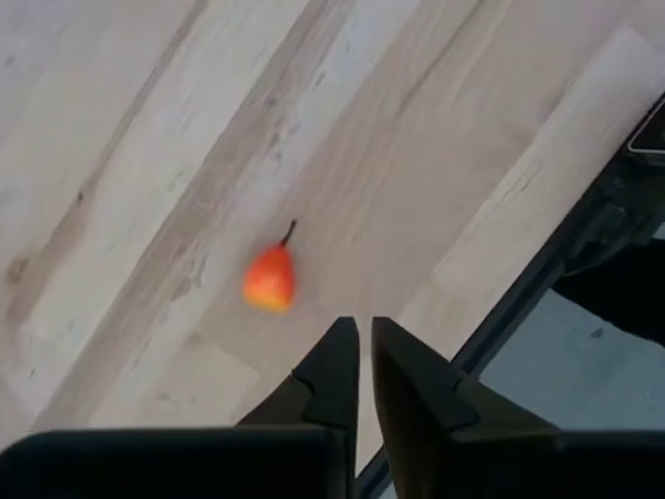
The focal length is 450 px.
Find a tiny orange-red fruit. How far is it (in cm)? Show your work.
Pixel: (268, 289)
Edges: (251, 265), (293, 266)
Span in pixels = √((293 − 251)² + (266 − 265)²) = 42 px
Physical span ≈ 2.2 cm
Distance = focal length × physical span / span in pixels = 450 × 2.2 / 42 = 23.6 cm
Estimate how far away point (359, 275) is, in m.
0.26
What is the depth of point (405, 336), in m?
0.09
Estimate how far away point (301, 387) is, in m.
0.07
